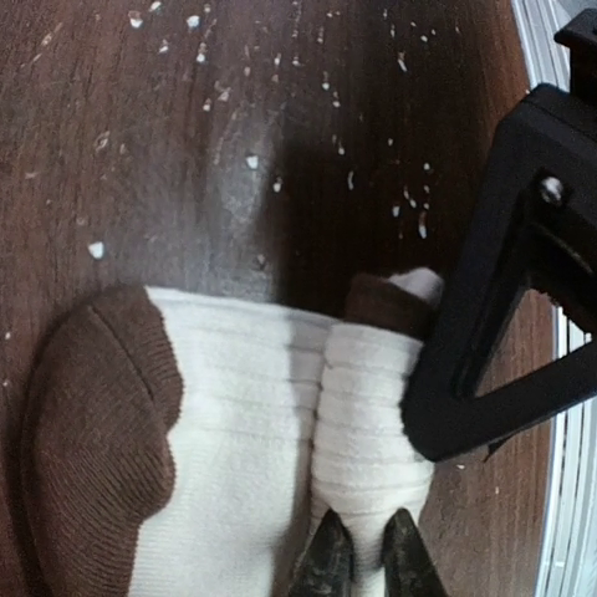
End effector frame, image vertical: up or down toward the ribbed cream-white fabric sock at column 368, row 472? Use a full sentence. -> In the gripper's camera frame, the direction toward the ribbed cream-white fabric sock at column 368, row 472 is up.
